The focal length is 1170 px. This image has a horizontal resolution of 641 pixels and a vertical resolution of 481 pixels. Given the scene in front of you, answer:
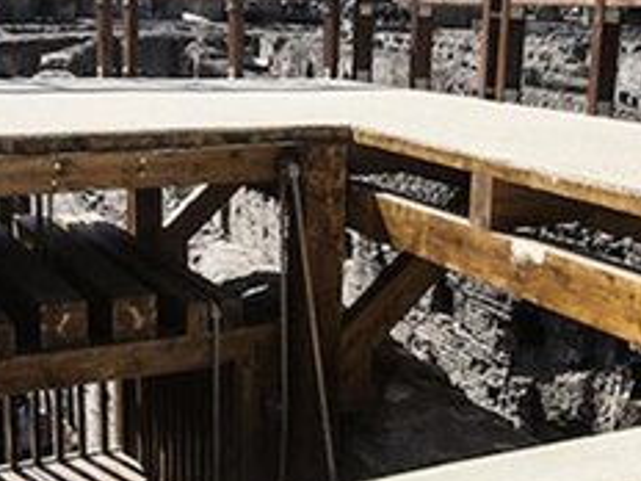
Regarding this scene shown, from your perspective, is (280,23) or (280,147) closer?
(280,147)

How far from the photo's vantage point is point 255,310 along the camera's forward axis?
5508mm

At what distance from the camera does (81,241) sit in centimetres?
595

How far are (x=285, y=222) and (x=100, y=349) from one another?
3.22ft

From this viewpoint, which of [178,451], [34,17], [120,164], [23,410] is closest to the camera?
[120,164]

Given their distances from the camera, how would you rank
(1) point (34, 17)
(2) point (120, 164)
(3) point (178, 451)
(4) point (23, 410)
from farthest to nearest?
(1) point (34, 17) > (4) point (23, 410) > (3) point (178, 451) > (2) point (120, 164)

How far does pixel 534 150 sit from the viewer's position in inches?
173

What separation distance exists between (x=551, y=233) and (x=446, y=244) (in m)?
4.31

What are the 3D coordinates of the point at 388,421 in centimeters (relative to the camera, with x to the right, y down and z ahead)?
(32, 86, 552)

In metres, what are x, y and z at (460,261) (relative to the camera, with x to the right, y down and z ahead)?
(0.54, 0.08, 4.51)

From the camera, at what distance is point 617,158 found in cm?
420

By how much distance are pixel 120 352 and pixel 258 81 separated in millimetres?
3356

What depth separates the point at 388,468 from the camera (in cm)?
532

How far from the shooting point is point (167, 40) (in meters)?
26.5

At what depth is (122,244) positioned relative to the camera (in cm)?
608

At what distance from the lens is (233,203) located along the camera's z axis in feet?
42.3

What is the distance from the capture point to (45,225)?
20.3ft

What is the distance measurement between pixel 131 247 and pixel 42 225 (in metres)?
0.45

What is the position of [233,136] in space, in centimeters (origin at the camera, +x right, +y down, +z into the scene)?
(-35, -42, 485)

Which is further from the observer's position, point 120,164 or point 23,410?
point 23,410

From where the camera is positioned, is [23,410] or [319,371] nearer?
[319,371]

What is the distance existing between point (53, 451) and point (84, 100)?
2.77 meters

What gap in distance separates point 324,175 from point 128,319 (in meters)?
1.06
